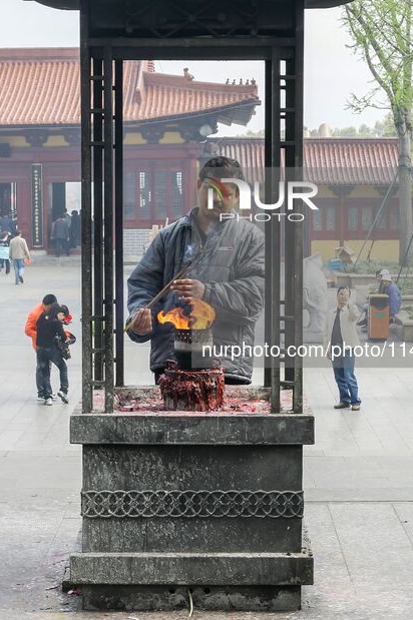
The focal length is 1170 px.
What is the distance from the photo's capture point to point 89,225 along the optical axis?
258 inches

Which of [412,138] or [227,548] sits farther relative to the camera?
[412,138]

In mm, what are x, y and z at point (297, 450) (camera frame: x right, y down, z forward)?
(496, 768, 6459)

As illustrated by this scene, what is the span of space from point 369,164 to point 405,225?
988 centimetres

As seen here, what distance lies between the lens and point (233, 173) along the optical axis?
7.31m

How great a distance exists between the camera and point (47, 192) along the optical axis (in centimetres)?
3909

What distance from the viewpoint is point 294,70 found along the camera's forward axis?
21.4 feet

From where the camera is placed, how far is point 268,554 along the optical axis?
6451mm

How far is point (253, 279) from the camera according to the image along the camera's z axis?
7368 millimetres

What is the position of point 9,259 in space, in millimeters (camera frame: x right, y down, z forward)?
(-5935, -1509, 35260)

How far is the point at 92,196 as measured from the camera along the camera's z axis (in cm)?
691

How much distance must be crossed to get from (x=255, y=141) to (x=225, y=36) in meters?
32.8

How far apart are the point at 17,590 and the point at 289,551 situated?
5.27ft

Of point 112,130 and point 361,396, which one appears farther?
point 361,396

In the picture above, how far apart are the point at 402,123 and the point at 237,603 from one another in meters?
22.8

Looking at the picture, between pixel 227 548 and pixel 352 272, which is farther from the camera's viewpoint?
pixel 352 272

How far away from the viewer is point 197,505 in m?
6.47

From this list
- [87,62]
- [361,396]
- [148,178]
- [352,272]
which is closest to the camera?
[87,62]

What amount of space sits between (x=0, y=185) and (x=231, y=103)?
963cm

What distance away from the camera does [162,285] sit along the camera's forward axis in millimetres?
7501

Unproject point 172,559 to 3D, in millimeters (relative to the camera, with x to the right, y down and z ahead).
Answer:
(-183, 1358, 6440)

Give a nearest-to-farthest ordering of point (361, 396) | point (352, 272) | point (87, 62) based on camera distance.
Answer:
point (87, 62) → point (361, 396) → point (352, 272)

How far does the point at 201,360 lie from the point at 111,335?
0.64 metres
